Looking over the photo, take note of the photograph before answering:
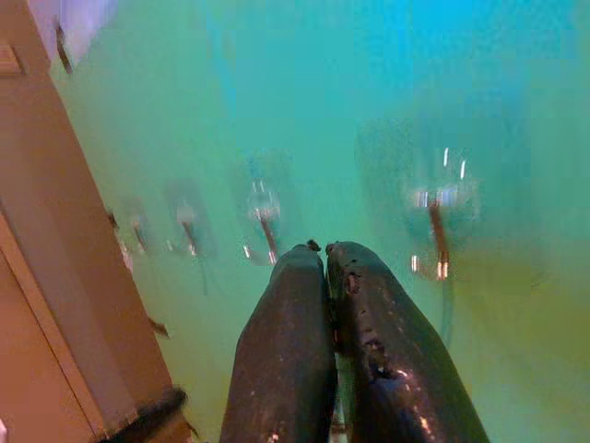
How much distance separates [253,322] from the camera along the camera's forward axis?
0.069 meters

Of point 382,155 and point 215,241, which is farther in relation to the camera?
point 215,241

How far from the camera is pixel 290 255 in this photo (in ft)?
0.283

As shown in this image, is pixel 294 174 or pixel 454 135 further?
pixel 294 174

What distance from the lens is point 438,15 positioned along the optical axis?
5.17 inches

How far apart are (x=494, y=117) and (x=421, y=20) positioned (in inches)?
1.76

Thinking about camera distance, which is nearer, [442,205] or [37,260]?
[442,205]

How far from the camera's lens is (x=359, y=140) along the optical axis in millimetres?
173

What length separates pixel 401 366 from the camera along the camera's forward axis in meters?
0.058

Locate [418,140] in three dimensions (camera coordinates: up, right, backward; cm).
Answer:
(3.1, 5.0, -15.2)

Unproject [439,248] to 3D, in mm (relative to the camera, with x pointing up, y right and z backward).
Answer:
(-13, 61, -157)

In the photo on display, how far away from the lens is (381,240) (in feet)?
0.588

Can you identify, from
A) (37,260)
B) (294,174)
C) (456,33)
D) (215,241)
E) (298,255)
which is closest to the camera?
(298,255)

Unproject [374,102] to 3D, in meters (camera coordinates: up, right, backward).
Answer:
(0.050, 0.035, -0.162)

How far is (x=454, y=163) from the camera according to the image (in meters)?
0.143

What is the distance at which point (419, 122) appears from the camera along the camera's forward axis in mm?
149

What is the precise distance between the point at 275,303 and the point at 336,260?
0.061ft

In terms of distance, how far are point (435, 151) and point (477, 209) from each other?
2.7 cm

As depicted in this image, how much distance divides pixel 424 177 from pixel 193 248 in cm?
25.7

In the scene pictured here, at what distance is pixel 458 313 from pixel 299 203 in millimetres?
102

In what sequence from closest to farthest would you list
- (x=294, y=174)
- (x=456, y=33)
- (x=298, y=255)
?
(x=298, y=255) < (x=456, y=33) < (x=294, y=174)

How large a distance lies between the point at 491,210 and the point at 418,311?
0.087 metres

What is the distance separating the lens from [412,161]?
0.156m
